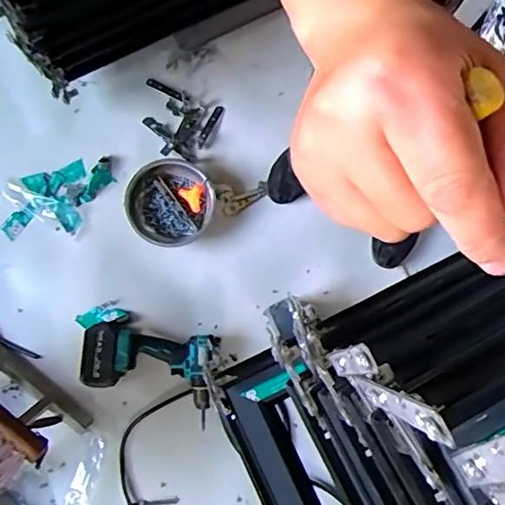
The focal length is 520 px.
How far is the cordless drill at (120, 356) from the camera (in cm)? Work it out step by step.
Edge pixels: (82, 349), (212, 382)
True span ≈ 26.4 cm
Span in the image = sqrt((212 - 82)^2 + (382 - 349)^2) = 134 px
Distance = focal length * true span / span in the image = 520 * 26.4 / 134 = 102.4 cm
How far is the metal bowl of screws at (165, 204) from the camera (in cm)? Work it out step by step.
Edge pixels: (123, 203), (215, 202)
True span ≈ 19.3 cm
Span in the image = sqrt((215 - 123)^2 + (203 - 202)^2) = 92 px
Distance = focal length * true span / span in the image = 520 * 19.3 / 92 = 109.1 cm
